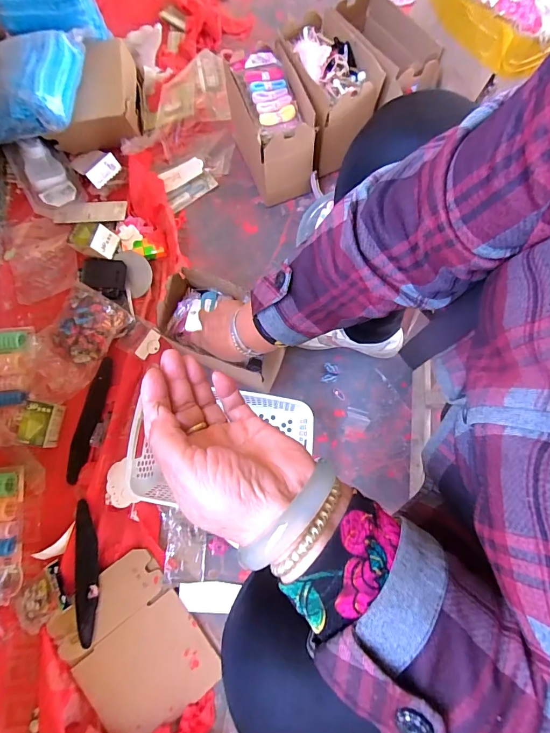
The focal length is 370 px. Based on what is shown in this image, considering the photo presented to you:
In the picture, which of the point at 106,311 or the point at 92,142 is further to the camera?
the point at 92,142

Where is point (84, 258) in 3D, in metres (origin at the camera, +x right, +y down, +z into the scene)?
(-0.397, -0.225, 0.779)

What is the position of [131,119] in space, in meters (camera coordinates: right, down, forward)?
(-0.301, -0.516, 0.782)

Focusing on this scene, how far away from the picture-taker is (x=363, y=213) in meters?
0.284

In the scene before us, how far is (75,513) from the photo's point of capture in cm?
67.0

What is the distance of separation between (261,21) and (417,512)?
1.206 m

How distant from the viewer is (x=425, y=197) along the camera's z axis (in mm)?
237

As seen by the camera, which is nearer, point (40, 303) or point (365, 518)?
point (365, 518)

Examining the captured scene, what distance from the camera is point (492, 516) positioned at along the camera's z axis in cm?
20.5

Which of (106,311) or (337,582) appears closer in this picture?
(337,582)

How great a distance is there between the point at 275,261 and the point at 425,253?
574 mm

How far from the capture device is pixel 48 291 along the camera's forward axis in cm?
78.1

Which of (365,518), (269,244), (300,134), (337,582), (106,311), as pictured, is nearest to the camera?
(337,582)

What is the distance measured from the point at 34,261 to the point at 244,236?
45.5 cm

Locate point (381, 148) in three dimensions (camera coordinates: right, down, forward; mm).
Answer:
(98, -200, 343)

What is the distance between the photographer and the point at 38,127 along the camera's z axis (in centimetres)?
70.7

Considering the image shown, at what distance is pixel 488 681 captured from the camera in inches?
7.12

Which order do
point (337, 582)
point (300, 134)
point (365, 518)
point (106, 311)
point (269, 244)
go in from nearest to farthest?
point (337, 582) < point (365, 518) < point (300, 134) < point (106, 311) < point (269, 244)

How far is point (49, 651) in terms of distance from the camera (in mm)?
633

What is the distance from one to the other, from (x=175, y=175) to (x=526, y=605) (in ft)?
2.982

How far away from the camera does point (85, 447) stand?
0.701 meters

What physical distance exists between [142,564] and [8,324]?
0.544 metres

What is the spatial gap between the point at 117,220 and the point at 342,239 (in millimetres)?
665
